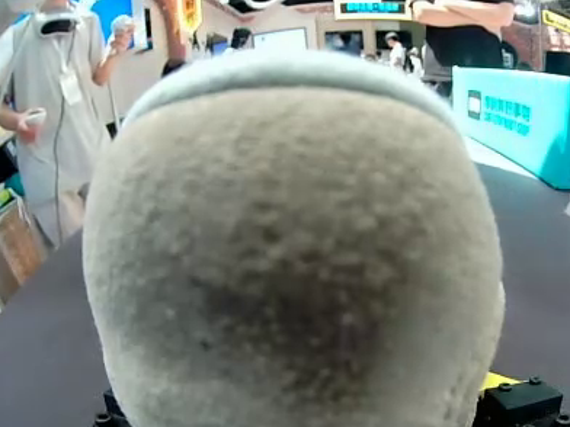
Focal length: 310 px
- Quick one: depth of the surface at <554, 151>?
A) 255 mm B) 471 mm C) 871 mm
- A) 255 mm
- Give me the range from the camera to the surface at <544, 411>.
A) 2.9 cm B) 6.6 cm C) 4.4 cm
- C) 4.4 cm
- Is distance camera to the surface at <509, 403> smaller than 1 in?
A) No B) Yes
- A) No
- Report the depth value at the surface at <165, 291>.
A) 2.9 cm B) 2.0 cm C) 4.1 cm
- C) 4.1 cm
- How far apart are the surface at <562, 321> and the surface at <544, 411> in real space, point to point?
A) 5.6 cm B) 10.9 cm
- B) 10.9 cm
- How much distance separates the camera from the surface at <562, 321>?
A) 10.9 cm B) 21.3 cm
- A) 10.9 cm
